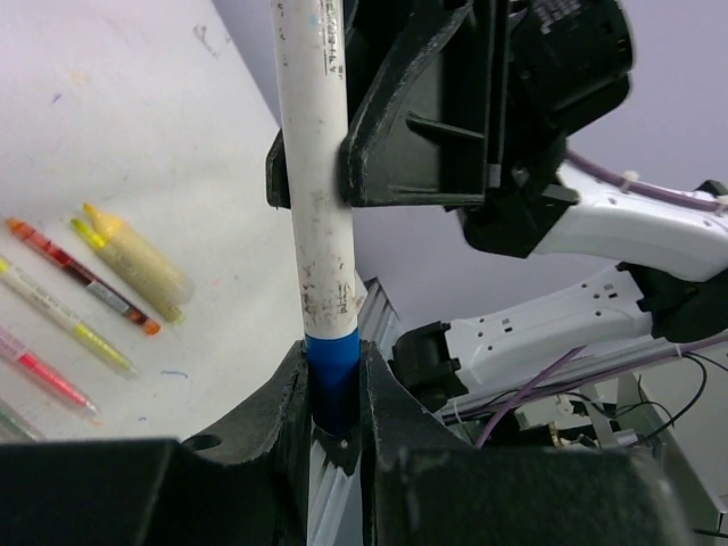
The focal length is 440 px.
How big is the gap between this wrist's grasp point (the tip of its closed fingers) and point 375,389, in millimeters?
47

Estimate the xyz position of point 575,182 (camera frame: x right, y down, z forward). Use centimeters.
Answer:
(14.4, -6.7, 31.2)

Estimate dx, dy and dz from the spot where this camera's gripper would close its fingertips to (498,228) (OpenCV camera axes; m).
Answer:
(0.087, -0.054, 0.126)

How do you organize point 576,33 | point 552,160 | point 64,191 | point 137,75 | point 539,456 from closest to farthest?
1. point 539,456
2. point 576,33
3. point 552,160
4. point 64,191
5. point 137,75

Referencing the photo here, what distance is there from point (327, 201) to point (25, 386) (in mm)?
236

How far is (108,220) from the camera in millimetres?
318

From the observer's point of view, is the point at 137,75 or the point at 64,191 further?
the point at 137,75

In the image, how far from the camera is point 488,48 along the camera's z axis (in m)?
0.155

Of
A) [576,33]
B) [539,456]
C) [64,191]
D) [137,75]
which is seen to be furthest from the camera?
[137,75]

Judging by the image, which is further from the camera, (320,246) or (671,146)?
(671,146)

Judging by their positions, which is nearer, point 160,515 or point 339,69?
point 160,515

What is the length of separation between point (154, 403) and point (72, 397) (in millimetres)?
60

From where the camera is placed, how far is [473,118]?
0.525 ft

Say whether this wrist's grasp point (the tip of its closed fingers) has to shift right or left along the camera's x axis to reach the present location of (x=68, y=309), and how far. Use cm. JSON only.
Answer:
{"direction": "left", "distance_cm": 17.7}

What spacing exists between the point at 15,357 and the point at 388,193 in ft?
0.780

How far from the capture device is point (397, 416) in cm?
8.7

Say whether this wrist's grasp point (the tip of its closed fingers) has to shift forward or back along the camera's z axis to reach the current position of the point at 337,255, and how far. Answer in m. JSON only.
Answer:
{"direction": "back", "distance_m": 0.035}

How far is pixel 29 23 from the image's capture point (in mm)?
333

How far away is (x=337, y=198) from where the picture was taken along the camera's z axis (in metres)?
0.106

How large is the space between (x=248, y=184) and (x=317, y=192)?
467 millimetres

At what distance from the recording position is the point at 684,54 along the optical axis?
1.969ft

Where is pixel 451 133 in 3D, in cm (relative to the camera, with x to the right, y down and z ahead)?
(2.7, -4.8, 14.9)

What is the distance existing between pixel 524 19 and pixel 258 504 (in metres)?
0.247

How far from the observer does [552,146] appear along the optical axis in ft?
0.845

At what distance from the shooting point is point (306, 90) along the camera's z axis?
0.306 ft

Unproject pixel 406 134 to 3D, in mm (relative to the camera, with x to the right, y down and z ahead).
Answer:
(10, -41, 129)

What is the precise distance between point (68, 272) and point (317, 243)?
25.1cm
